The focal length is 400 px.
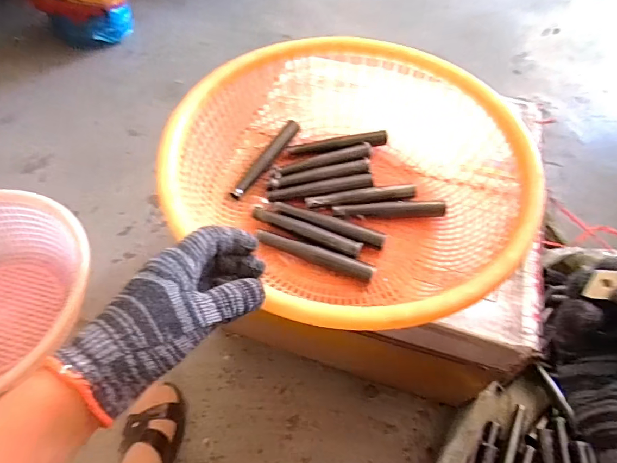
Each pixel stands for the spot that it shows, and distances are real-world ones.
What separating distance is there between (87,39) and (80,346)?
121.2 cm

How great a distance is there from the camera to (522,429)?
64.0cm

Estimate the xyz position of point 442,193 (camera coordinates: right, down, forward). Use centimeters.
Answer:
(18.7, -5.2, 55.4)

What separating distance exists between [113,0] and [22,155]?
0.493 m

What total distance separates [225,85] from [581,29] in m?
1.370

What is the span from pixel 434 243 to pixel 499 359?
6.13 inches

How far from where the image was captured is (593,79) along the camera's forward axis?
1.134 metres

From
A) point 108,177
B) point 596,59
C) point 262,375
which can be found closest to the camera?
point 262,375

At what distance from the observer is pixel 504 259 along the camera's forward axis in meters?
0.363

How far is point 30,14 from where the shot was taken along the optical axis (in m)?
1.200

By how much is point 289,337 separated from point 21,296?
54.7 cm

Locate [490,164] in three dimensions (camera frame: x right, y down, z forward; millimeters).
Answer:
(224, -83, 492)

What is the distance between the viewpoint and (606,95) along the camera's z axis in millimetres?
1091

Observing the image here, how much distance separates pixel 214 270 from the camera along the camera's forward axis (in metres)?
0.312

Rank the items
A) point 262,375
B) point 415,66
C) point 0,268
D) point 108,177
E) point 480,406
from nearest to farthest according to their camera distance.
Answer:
point 415,66 < point 480,406 < point 262,375 < point 0,268 < point 108,177

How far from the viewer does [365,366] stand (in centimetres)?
71.1

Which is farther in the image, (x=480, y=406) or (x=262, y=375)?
(x=262, y=375)

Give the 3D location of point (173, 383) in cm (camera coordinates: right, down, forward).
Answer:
(-23.2, 26.2, 68.6)

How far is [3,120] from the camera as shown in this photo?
1.031m

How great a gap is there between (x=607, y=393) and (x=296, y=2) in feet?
4.574

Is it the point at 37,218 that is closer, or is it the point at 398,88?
the point at 398,88

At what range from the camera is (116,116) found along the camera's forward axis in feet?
3.354

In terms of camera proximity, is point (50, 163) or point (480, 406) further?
point (50, 163)
